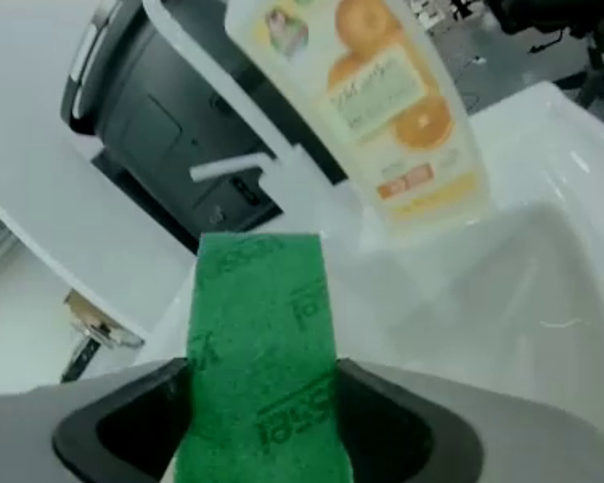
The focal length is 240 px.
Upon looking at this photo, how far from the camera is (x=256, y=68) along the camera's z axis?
38.5 centimetres

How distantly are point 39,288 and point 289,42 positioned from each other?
4.07 m

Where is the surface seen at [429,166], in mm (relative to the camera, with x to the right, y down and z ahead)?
(91, -53, 163)

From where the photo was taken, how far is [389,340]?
302 millimetres

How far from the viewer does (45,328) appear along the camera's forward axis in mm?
1989

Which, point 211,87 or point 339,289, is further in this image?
point 211,87

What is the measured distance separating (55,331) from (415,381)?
394.7 cm

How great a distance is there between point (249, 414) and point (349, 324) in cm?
24.1

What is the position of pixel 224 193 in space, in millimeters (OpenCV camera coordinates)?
(-181, -115, 542)

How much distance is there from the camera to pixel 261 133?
0.677 feet

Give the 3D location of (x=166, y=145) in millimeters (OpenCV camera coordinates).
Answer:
(-299, -222, 470)

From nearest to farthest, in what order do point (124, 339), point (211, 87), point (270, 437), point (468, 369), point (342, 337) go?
point (270, 437) → point (468, 369) → point (342, 337) → point (211, 87) → point (124, 339)

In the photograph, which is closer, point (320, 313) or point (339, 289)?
point (320, 313)

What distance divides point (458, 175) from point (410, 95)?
0.07 m

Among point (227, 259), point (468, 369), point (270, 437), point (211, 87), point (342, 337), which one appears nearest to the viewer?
point (270, 437)

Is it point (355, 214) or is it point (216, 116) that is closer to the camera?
point (355, 214)

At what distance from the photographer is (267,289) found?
0.391 ft

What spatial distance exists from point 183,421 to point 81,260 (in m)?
0.54

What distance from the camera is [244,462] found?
8.1cm

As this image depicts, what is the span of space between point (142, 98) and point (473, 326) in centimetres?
67.7

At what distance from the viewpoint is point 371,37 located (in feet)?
0.38

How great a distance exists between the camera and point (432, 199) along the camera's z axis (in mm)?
180

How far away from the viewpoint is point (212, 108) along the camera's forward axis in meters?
0.42
